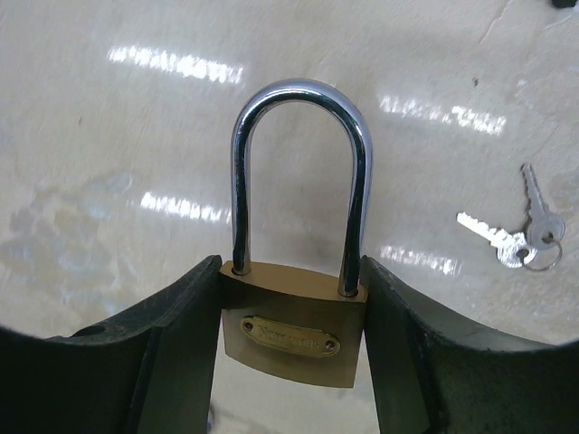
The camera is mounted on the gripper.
Planning a pinch grasp on the brass padlock: how wide is it?
1. 4 centimetres
2. 9 centimetres
Answer:
1
How long do you think the brass padlock is?
1. 10 centimetres
2. 5 centimetres
Answer:
1
